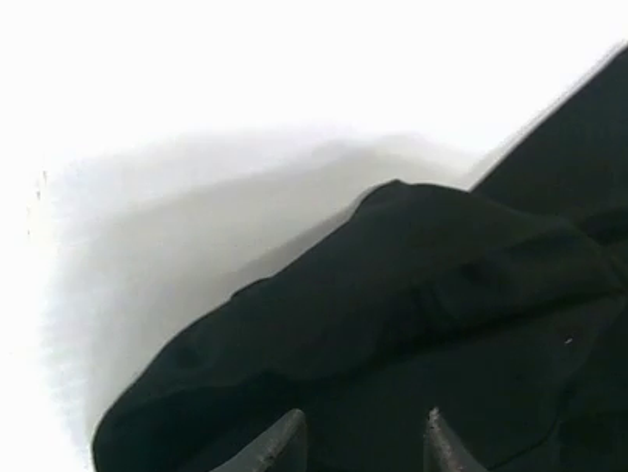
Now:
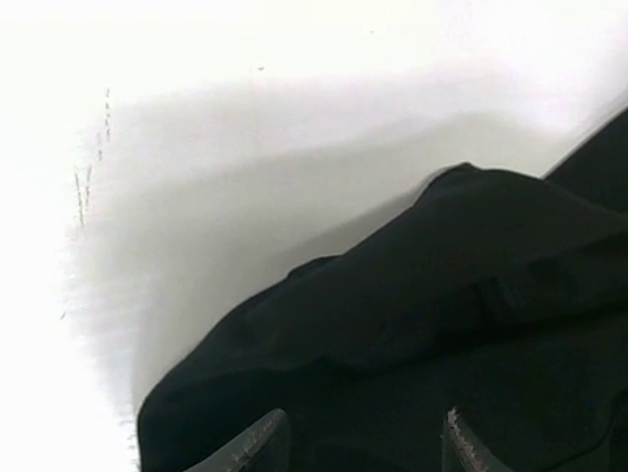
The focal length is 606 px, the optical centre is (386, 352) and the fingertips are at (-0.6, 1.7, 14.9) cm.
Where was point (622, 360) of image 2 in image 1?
[560, 355]
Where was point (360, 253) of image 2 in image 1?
[299, 268]
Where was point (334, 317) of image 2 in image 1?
[274, 335]
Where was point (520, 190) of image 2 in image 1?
[449, 200]
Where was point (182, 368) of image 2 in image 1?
[131, 393]
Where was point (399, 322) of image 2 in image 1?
[339, 335]
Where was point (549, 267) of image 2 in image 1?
[483, 270]
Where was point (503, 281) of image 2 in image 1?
[439, 286]
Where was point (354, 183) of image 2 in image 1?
[287, 207]
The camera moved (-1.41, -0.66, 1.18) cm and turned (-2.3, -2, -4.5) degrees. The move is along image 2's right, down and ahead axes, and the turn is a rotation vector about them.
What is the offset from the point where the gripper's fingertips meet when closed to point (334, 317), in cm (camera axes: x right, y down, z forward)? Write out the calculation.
In image 1: (274, 335)
Lens distortion: small
Corrected for the turn = (274, 335) rotated by (2.3, 2, 4.5) degrees = (298, 303)
Parallax in x = 298 - 334 = -36 px
Pixels from centre = 298 - 386 = -88 px
Depth = (focal length * move right - pixels from centre * move ahead) / parallax = (606 * (-1.41) - (-88) * 1.18) / (-36) = (-854.46 - (-103.84)) / (-36) = -750.62 / (-36) = 20.9 cm
Right of the camera = (x - centre x) * depth / focal length = (334 - 386) * 20.9 / 606 = -1.8 cm
Down from the camera = (y - centre y) * depth / focal length = (317 - 352) * 20.9 / 606 = -1.2 cm
From the fingertips = (right, down, depth) - fingertips = (-1.8, -1.2, 20.9) - (-0.6, 1.7, 14.9) = (-1.2, -2.9, 6.0) cm
Between the fingers? no
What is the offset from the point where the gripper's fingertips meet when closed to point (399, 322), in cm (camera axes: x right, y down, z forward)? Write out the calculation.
In image 1: (339, 335)
Lens distortion: small
Corrected for the turn = (339, 335) rotated by (2.3, 2, 4.5) degrees = (363, 308)
Parallax in x = 363 - 399 = -36 px
Pixels from centre = 363 - 386 = -23 px
Depth = (focal length * move right - pixels from centre * move ahead) / parallax = (606 * (-1.41) - (-23) * 1.18) / (-36) = (-854.46 - (-27.14)) / (-36) = -827.32 / (-36) = 23.0 cm
Right of the camera = (x - centre x) * depth / focal length = (399 - 386) * 23.0 / 606 = 0.5 cm
Down from the camera = (y - centre y) * depth / focal length = (322 - 352) * 23.0 / 606 = -1.1 cm
From the fingertips = (right, down, depth) - fingertips = (0.5, -1.1, 23.0) - (-0.6, 1.7, 14.9) = (1.1, -2.8, 8.1) cm
Between the fingers? no
